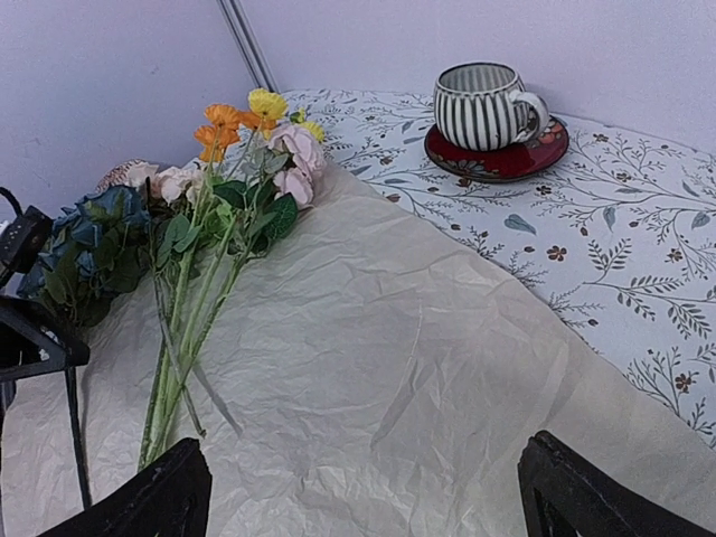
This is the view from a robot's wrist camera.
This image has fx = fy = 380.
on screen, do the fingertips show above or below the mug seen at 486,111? Below
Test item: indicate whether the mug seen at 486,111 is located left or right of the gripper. Right
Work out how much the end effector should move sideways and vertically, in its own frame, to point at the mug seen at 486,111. Right by 0.118 m, up by 0.081 m
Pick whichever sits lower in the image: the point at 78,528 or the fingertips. The point at 78,528
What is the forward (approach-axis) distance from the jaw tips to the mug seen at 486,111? 0.293 m
